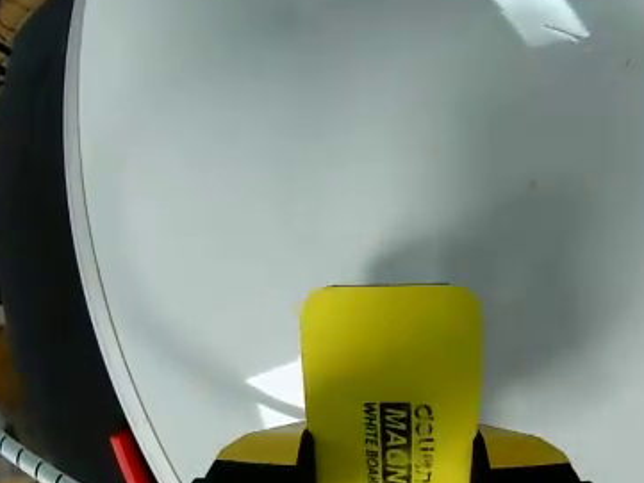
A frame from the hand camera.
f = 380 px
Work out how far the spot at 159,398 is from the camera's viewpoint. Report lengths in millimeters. 175 mm.
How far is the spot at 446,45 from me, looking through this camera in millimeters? 166 mm.
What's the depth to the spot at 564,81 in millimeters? 150 mm.
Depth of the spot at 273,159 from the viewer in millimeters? 176 mm.
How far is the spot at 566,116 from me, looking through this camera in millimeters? 148 mm.
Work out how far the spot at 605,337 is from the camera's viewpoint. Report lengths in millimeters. 131 mm.
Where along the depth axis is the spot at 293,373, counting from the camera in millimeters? 161 mm.
